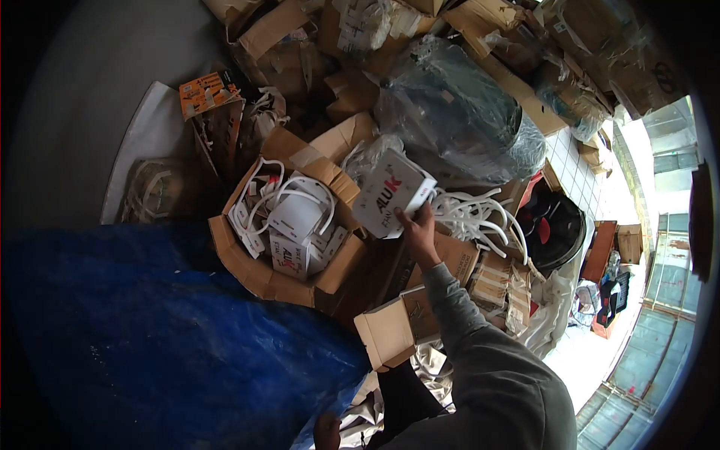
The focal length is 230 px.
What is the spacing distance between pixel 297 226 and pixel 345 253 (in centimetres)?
18.5

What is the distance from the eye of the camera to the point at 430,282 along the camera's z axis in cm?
45.4

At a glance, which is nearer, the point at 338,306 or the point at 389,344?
the point at 389,344

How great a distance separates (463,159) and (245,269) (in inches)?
28.15

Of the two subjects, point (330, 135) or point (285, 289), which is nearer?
point (285, 289)

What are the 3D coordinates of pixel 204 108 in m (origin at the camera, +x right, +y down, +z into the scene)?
(-0.432, -0.326, 0.487)

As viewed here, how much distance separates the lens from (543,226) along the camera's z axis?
81.5 cm

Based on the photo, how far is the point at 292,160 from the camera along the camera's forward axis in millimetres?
663

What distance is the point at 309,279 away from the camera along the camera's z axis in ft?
2.65

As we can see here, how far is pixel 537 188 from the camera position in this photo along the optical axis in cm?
95.5

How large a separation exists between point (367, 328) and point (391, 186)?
1.227 ft

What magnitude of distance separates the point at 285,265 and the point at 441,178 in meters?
0.84

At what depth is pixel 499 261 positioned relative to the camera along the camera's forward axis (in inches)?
28.06

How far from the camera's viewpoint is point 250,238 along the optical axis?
0.71 meters

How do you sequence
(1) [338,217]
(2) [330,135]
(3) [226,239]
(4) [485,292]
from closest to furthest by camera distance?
(4) [485,292] < (3) [226,239] < (2) [330,135] < (1) [338,217]

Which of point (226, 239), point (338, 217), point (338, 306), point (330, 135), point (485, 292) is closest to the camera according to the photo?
point (485, 292)

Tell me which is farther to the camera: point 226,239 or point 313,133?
point 313,133

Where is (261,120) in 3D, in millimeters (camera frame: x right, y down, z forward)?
(-328, -350, 686)

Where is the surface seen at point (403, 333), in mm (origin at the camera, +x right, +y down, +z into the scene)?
(139, 328, 620)

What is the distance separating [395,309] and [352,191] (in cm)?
37.3

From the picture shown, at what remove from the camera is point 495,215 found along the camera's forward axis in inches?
25.95

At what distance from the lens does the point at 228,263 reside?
0.56m

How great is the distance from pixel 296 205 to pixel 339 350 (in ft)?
1.76
